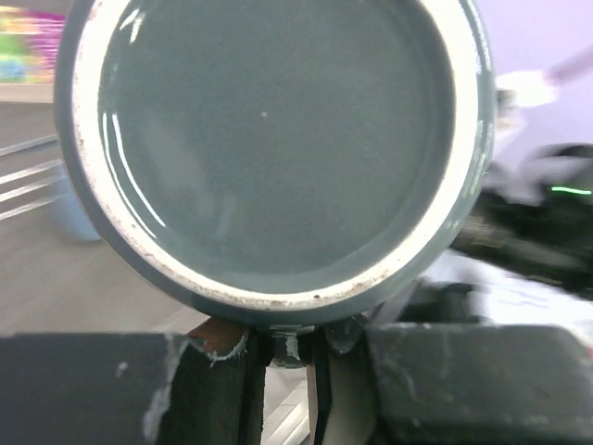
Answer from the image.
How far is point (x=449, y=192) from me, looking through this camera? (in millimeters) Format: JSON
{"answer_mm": 72}

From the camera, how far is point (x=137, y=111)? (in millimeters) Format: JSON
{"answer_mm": 76}

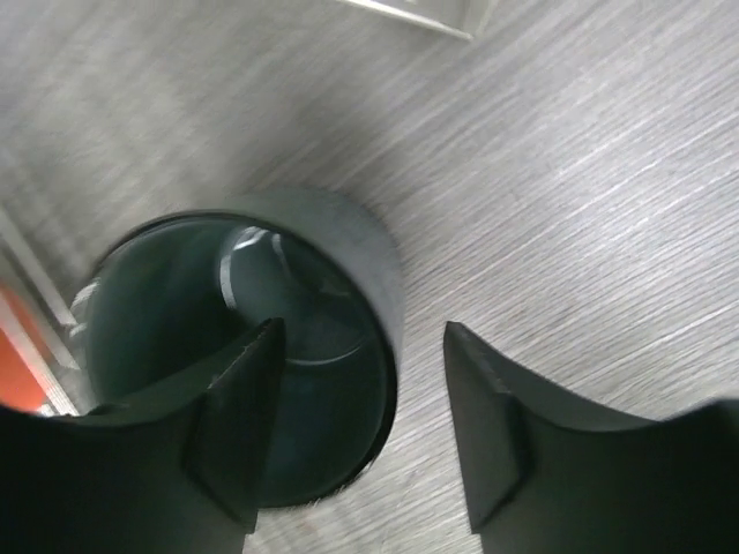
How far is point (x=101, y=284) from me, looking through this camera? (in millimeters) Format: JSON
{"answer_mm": 114}

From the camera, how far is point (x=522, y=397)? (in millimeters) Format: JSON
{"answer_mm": 82}

